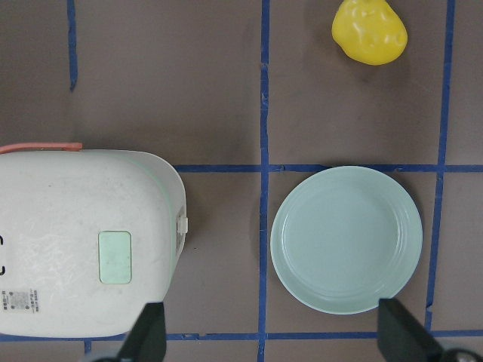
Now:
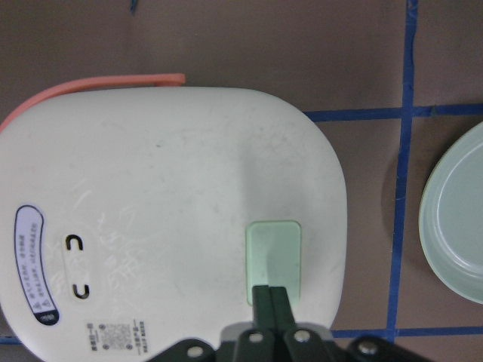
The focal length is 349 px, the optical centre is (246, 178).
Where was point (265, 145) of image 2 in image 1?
[109, 187]
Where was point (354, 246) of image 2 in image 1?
[231, 266]
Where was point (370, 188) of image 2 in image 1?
[241, 221]
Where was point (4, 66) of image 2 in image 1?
out of view
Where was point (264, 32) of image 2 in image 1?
[164, 110]
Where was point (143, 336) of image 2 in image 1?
[36, 300]
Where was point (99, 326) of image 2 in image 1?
[9, 293]
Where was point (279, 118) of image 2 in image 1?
[120, 173]
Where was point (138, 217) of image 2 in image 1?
[36, 226]
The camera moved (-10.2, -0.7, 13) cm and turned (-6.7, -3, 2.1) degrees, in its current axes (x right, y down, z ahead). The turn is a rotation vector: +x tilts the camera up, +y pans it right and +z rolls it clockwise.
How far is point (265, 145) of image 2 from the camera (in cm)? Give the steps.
In image 1: (109, 187)
Lens distortion: small
Corrected for the turn = (109, 187) rotated by (6.7, 3, -2.1) degrees = (129, 151)
Shift in x = 129 - 265 = -136 px
Pixels from centre = 129 - 246 = -117 px
Depth = (focal length * move right - pixels from centre * move ahead) / shift = (349 * (-10.2) - (-117) * 13) / (-136) = (-3559.8 - (-1521)) / (-136) = -2038.8 / (-136) = 15.0 cm
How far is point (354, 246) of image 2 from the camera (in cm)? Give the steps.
In image 1: (231, 266)
Lens distortion: small
Corrected for the turn = (231, 266) rotated by (6.7, 3, -2.1) degrees = (252, 224)
Shift in x = 252 - 354 = -102 px
Pixels from centre = 252 - 246 = 6 px
Depth = (focal length * move right - pixels from centre * move ahead) / shift = (349 * (-10.2) - 6 * 13) / (-102) = (-3559.8 - 78) / (-102) = -3637.8 / (-102) = 35.7 cm
